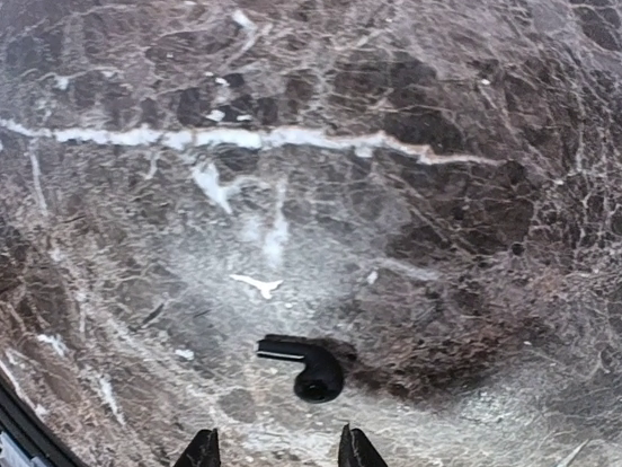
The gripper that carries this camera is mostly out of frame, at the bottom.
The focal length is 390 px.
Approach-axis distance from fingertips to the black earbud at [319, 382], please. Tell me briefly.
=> The black earbud at [319, 382]: 2.3 cm.
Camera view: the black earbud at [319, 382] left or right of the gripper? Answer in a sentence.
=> I'm going with right.
